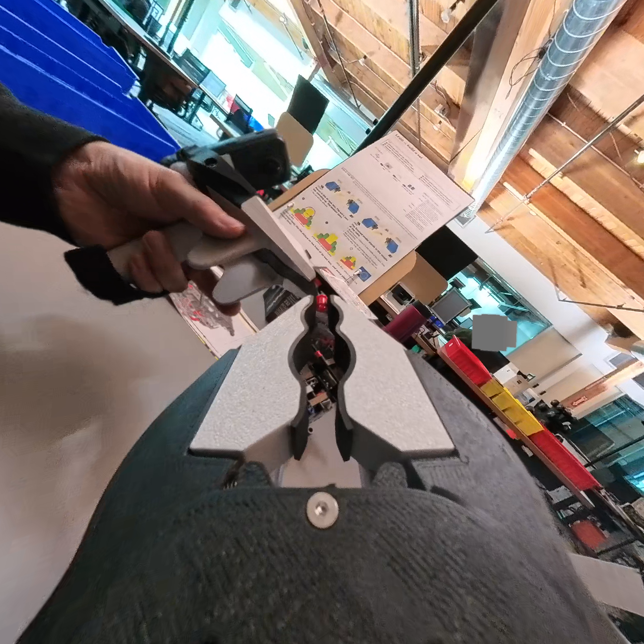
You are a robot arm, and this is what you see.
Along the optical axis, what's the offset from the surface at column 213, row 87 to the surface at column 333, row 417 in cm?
approx. -414.5cm
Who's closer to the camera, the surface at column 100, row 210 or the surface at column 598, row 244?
the surface at column 100, row 210
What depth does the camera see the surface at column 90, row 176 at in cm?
approx. 17.2cm
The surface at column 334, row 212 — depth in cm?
approx. 63.8cm
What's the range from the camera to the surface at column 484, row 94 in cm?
approx. 289.1cm
